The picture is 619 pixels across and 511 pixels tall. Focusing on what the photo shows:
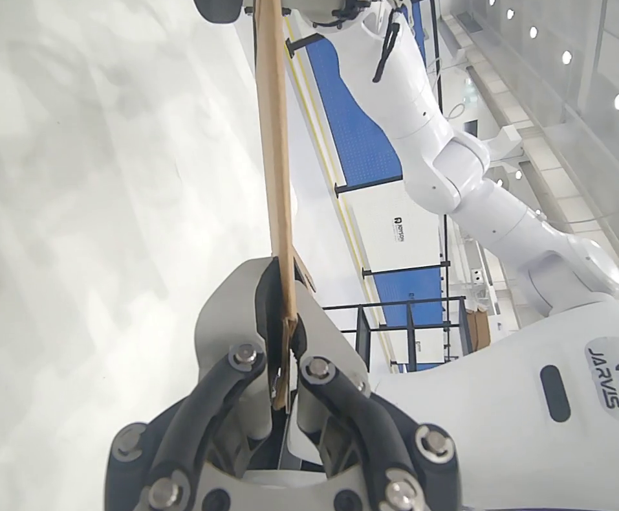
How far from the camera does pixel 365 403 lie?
0.251 feet

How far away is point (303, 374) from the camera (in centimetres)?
8.5

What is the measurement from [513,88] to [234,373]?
730.6 centimetres

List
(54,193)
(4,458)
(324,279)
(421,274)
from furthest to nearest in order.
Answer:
1. (421,274)
2. (324,279)
3. (54,193)
4. (4,458)

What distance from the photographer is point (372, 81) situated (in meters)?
0.371

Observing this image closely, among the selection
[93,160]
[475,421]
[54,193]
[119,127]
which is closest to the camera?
[54,193]

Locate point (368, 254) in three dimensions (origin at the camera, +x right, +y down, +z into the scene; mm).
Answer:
(763, -3, 4129)

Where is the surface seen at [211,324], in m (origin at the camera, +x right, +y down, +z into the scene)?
(-0.032, 0.022, 0.097)

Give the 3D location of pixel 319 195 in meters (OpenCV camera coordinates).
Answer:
(0.092, -0.582, 3.147)

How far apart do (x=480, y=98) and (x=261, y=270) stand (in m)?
7.105

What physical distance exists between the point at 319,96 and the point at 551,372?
310.1 cm

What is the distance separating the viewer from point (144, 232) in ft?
0.997

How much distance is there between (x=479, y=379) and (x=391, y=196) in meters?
3.316

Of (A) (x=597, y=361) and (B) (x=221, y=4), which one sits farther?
(A) (x=597, y=361)

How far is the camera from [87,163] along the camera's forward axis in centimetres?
25.4

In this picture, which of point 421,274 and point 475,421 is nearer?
point 475,421

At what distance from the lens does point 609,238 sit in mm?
4426

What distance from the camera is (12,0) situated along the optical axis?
0.206m

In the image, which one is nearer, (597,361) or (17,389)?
(17,389)

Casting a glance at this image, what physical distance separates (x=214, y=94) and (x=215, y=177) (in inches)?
5.17

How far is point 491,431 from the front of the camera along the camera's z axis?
38.7 cm

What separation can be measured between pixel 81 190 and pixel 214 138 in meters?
0.243

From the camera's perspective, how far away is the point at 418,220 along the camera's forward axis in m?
3.693
